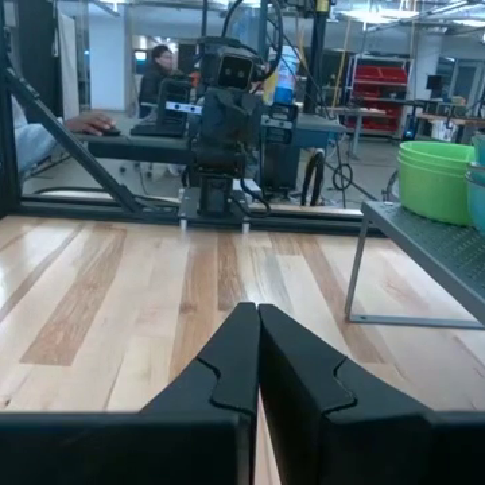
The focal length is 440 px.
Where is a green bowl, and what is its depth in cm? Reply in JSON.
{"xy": [433, 190], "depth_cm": 38.5}
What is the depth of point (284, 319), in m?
0.094
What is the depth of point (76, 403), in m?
0.342
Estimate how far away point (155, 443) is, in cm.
3.5
